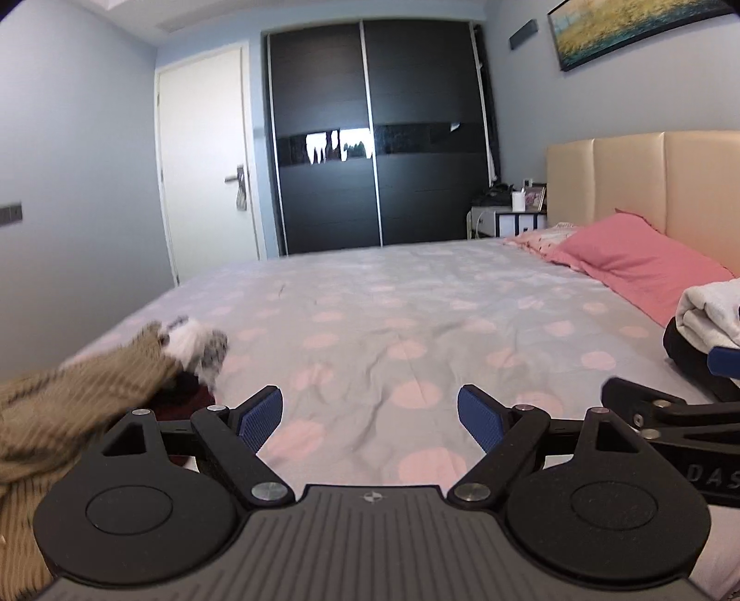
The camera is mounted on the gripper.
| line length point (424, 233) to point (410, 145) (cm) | 68 |
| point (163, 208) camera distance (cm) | 232 |
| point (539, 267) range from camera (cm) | 109 |
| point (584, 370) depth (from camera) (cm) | 48 |
